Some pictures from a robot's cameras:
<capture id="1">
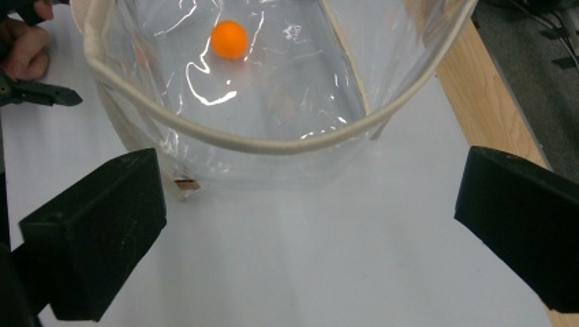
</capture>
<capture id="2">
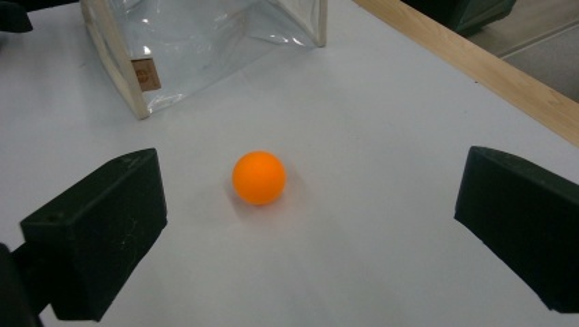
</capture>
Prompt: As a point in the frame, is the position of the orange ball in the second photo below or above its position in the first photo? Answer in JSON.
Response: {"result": "below"}

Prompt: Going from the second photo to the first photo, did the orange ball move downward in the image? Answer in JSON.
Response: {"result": "no"}

